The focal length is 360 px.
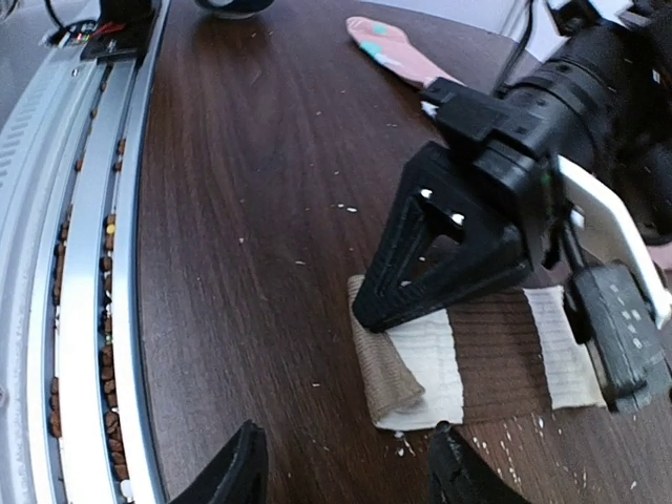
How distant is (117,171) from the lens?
0.196m

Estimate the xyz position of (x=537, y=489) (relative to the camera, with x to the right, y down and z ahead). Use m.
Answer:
(0.103, 0.126, 0.138)

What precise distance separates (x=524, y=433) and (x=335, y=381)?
0.108 m

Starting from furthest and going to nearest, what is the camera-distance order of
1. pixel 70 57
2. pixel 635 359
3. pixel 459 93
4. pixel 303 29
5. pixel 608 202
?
pixel 303 29, pixel 70 57, pixel 459 93, pixel 608 202, pixel 635 359

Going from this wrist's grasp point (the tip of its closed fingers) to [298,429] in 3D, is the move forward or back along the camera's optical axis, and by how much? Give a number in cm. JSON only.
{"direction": "forward", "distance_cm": 4.6}

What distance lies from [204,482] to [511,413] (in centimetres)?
16.2

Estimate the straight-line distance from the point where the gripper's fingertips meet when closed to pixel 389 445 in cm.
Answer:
6.3

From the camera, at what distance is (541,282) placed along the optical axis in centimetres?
22.1

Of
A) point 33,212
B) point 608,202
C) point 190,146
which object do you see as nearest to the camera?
point 608,202

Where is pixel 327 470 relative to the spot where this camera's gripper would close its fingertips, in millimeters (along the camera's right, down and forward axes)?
(-8, 39, 38)

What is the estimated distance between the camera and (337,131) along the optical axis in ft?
0.856

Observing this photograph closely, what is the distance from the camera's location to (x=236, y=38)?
32.8 centimetres

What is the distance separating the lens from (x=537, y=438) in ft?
0.509

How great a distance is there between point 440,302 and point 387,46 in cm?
34.4

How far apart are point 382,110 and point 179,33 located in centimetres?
24.9

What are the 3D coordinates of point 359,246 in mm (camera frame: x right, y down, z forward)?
(10, -2, 203)

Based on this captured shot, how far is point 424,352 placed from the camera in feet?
0.565

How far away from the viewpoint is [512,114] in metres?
0.109

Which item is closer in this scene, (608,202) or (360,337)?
(608,202)

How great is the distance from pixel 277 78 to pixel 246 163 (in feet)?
0.396

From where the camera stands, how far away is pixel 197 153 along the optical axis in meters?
0.216

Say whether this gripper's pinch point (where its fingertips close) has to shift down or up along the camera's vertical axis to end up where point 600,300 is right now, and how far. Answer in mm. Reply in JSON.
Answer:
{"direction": "up", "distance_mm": 38}

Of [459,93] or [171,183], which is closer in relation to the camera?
[459,93]

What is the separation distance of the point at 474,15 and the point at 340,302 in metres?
0.790

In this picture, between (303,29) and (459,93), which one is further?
(303,29)

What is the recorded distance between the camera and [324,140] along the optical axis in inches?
9.90

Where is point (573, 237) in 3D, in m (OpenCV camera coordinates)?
(0.096, -0.005, 0.125)
